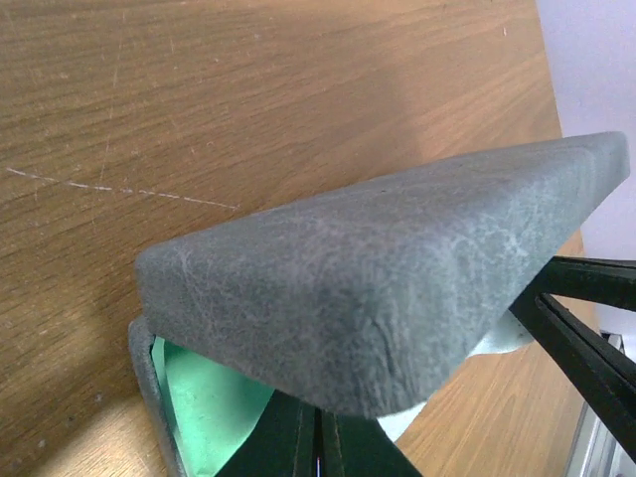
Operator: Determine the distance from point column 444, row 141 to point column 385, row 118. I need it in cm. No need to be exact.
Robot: 5 cm
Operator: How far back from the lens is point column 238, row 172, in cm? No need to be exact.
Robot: 12 cm
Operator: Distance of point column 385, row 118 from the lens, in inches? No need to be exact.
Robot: 7 in
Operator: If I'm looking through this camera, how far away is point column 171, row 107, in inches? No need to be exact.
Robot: 4 in
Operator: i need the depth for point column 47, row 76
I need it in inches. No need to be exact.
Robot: 4 in
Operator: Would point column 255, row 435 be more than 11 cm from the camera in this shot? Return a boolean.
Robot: False
